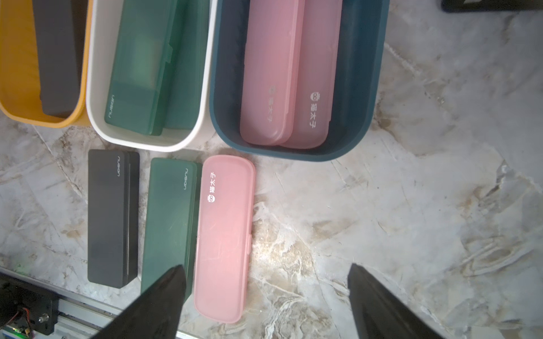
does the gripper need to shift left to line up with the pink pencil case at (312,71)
No.
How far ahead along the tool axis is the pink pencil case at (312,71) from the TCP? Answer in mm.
181
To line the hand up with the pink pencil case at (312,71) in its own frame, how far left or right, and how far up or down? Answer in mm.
right: 49, up: 84
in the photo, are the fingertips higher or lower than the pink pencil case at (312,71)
Lower.
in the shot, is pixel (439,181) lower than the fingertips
No.
